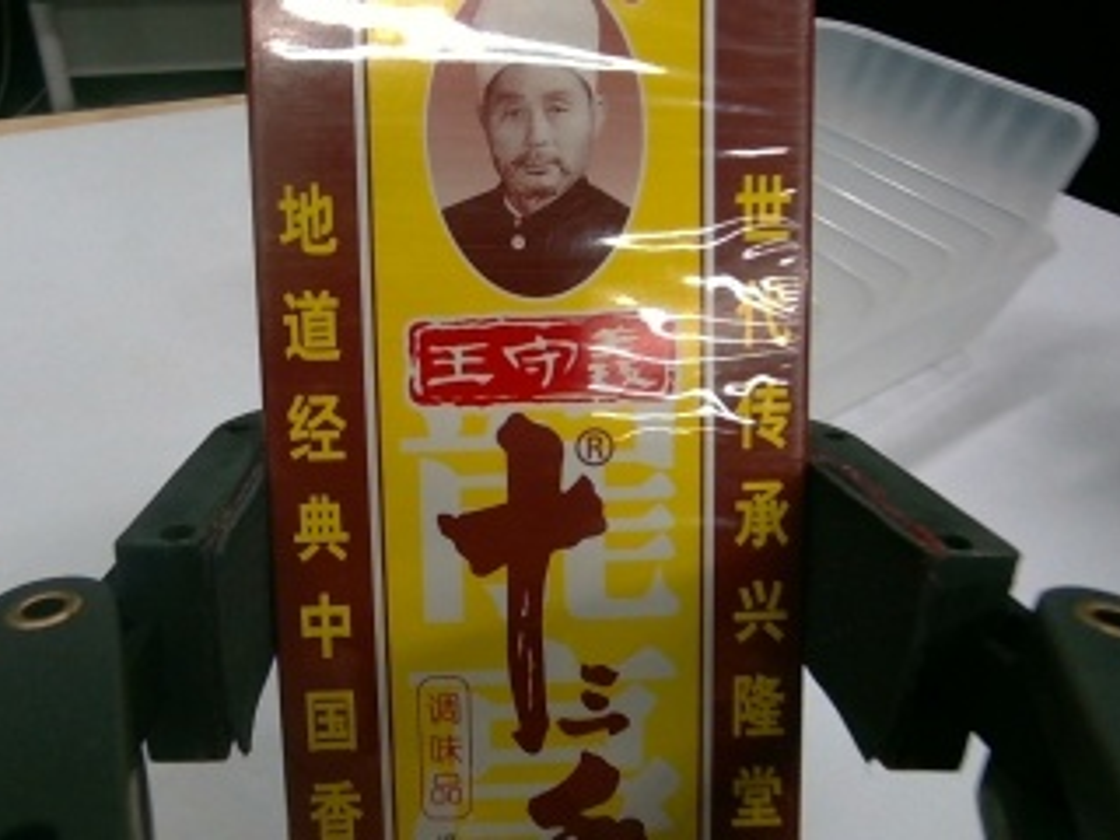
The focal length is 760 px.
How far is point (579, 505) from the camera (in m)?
0.076
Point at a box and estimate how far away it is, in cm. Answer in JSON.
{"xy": [530, 166], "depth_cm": 7.2}
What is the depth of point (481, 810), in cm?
7.9
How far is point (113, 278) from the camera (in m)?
0.296
